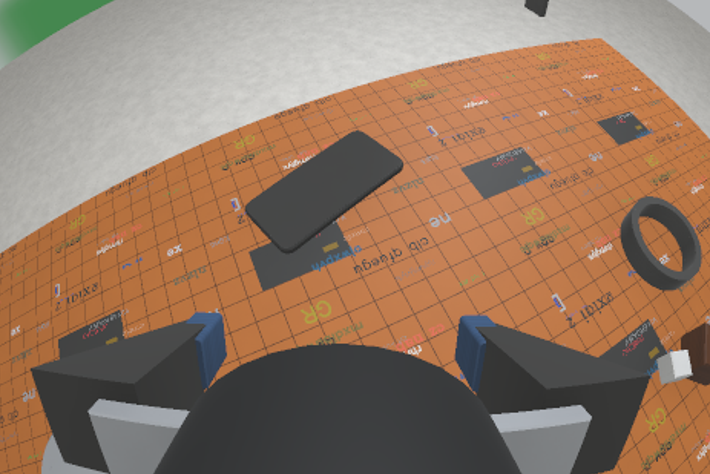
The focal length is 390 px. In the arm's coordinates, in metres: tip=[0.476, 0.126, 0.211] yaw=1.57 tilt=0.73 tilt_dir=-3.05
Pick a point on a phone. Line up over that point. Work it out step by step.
Phone: pixel (322, 190)
Where the gripper would land if lowered straight down: (357, 403)
Error right in the image ≈ -0.030 m
Error up in the image ≈ 0.185 m
Image right, in the arm's axes = (cos(yaw), sin(yaw)) = (cos(1.57), sin(1.57)) = (0.001, 1.000)
Image up, in the arm's axes = (-sin(yaw), cos(yaw)) = (-1.000, 0.001)
Move = error right × image right + error up × image up = -0.030 × (0.001, 1.000) + 0.185 × (-1.000, 0.001) = (-0.185, -0.030) m
Goal = tip + move = (0.476, 0.126) + (-0.185, -0.030) = (0.291, 0.096) m
Length of the move = √((-0.185)² + (-0.030)²) = 0.187 m
Lined up to begin with (within 0.02 m)? 0.187 ≥ 0.02, so no
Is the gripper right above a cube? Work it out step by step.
Cube: pixel (707, 353)
Where the gripper would land if lowered straight down: (357, 403)
Error right in the image ≈ 0.294 m
Error up in the image ≈ 0.004 m
Image right, in the arm's axes = (cos(yaw), sin(yaw)) = (cos(1.57), sin(1.57)) = (0.001, 1.000)
Image up, in the arm's axes = (-sin(yaw), cos(yaw)) = (-1.000, 0.001)
Move = error right × image right + error up × image up = 0.294 × (0.001, 1.000) + 0.004 × (-1.000, 0.001) = (-0.004, 0.294) m
Goal = tip + move = (0.476, 0.126) + (-0.004, 0.294) = (0.472, 0.420) m
Length of the move = √((-0.004)² + 0.294²) = 0.294 m
Lined up (within 0.02 m)? 0.294 ≥ 0.02, so no
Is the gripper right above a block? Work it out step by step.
Block: pixel (673, 367)
Where the gripper would land if lowered straight down: (357, 403)
Error right in the image ≈ 0.264 m
Error up in the image ≈ 0.001 m
Image right, in the arm's axes = (cos(yaw), sin(yaw)) = (cos(1.57), sin(1.57)) = (0.001, 1.000)
Image up, in the arm's axes = (-sin(yaw), cos(yaw)) = (-1.000, 0.001)
Move = error right × image right + error up × image up = 0.264 × (0.001, 1.000) + 0.001 × (-1.000, 0.001) = (-0.001, 0.264) m
Goal = tip + move = (0.476, 0.126) + (-0.001, 0.264) = (0.475, 0.390) m
Length of the move = √((-0.001)² + 0.264²) = 0.264 m
Lined up (within 0.02 m)? 0.264 ≥ 0.02, so no
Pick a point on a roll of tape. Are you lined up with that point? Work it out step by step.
Roll of tape: pixel (644, 258)
Where the gripper would land if lowered straight down: (357, 403)
Error right in the image ≈ 0.264 m
Error up in the image ≈ 0.102 m
Image right, in the arm's axes = (cos(yaw), sin(yaw)) = (cos(1.57), sin(1.57)) = (0.001, 1.000)
Image up, in the arm's axes = (-sin(yaw), cos(yaw)) = (-1.000, 0.001)
Move = error right × image right + error up × image up = 0.264 × (0.001, 1.000) + 0.102 × (-1.000, 0.001) = (-0.102, 0.264) m
Goal = tip + move = (0.476, 0.126) + (-0.102, 0.264) = (0.374, 0.390) m
Length of the move = √((-0.102)² + 0.264²) = 0.283 m
Lined up (within 0.02 m)? 0.283 ≥ 0.02, so no
